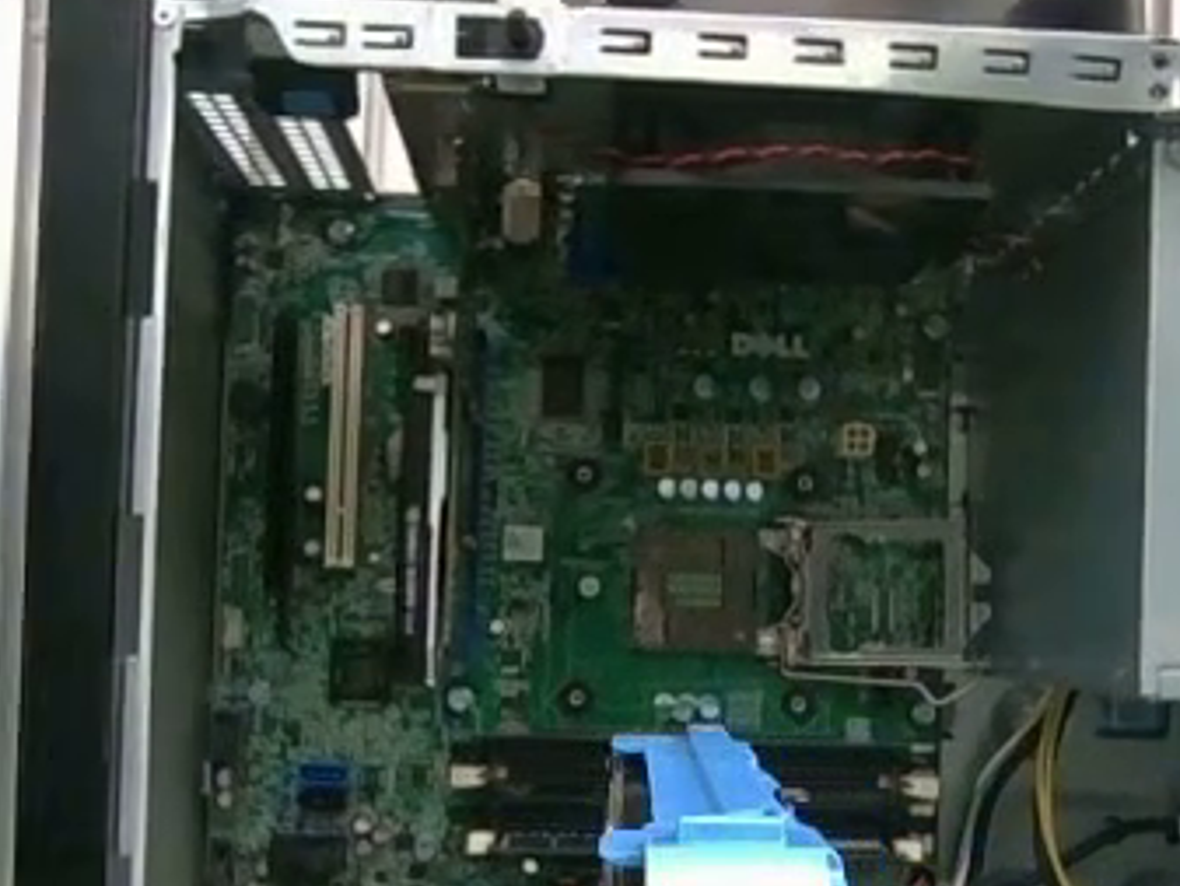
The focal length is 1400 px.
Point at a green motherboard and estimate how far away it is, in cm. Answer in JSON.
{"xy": [544, 513], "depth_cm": 46.6}
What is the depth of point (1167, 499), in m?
0.333
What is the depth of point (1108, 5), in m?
0.454
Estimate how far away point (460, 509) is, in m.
0.409
